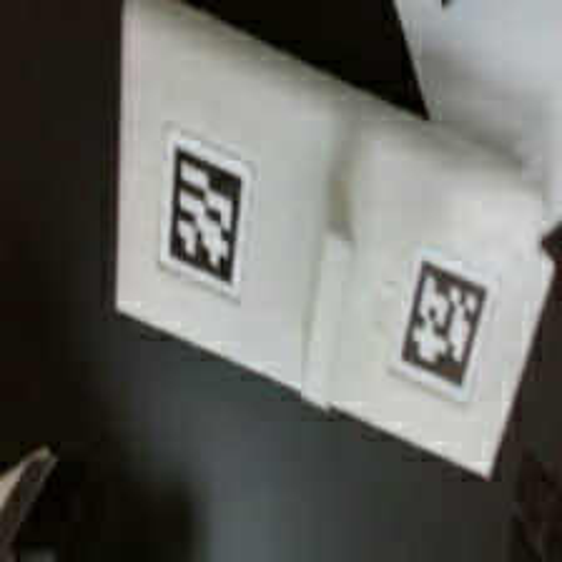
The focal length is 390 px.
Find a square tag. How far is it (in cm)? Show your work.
Pixel: (447, 312)
Endpoints: (401, 313), (484, 334)
Apparent size = sqrt((484 - 401)^2 + (334 - 313)^2) = 86 px
Real size: about 2.5 cm
Depth = focal length * real size / apparent size = 390 * 2.5 / 86 = 11.3 cm
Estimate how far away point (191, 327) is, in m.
0.128
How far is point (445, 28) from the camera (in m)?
0.114
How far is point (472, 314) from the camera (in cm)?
11.9
